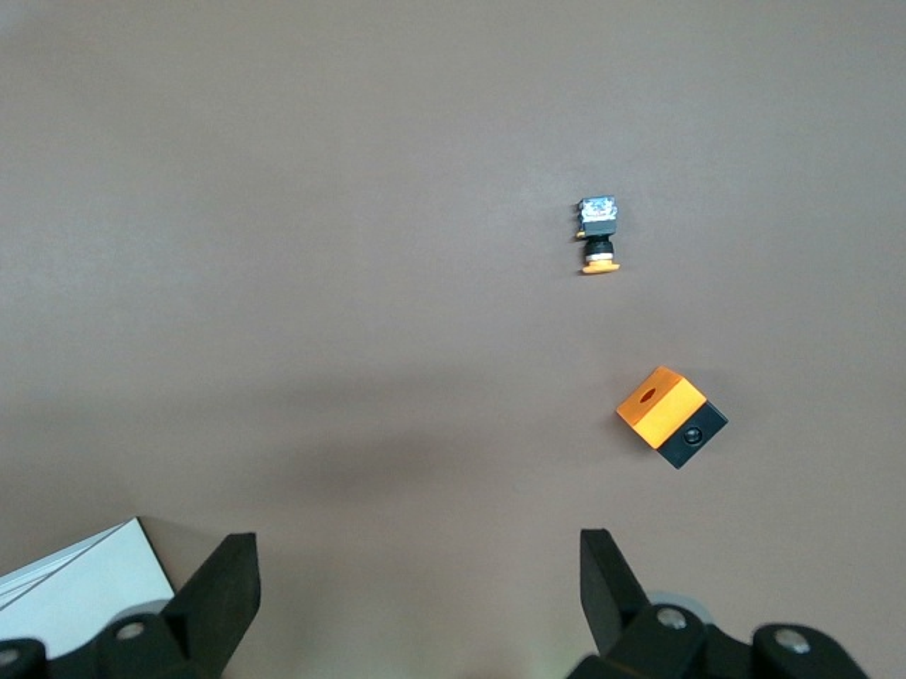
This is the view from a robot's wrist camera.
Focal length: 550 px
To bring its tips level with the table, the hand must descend 459 millimetres.
